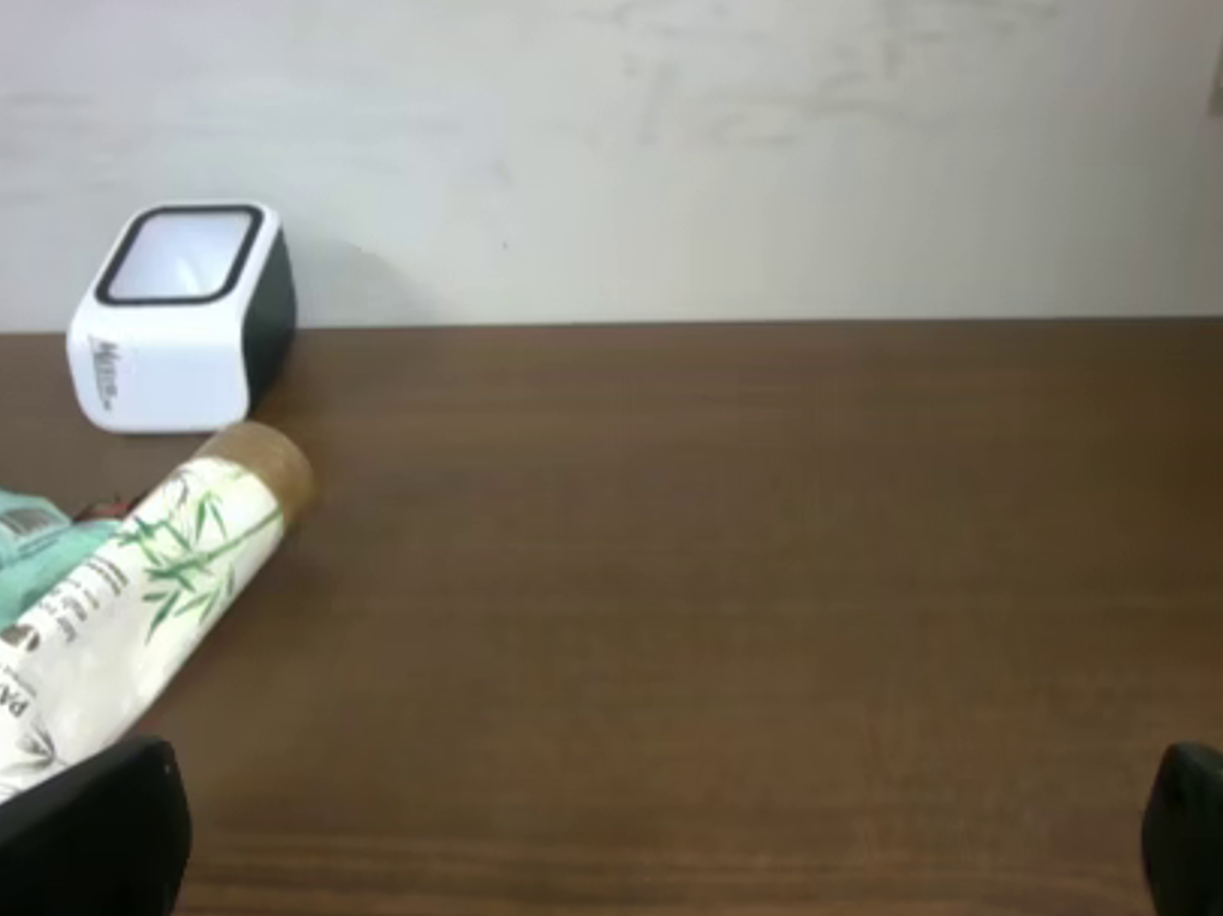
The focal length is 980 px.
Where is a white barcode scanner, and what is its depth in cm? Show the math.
Location: (182, 320)
Endpoints: (73, 317), (293, 317)
Size in pixels = 293 − 73 = 220 px
Physical size ≈ 11.6 cm
Distance from the camera = focal length × physical size / size in pixels = 980 × 11.6 / 220 = 51.7 cm
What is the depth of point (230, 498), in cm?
37.0
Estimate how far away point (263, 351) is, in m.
0.539
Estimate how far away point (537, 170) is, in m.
0.587
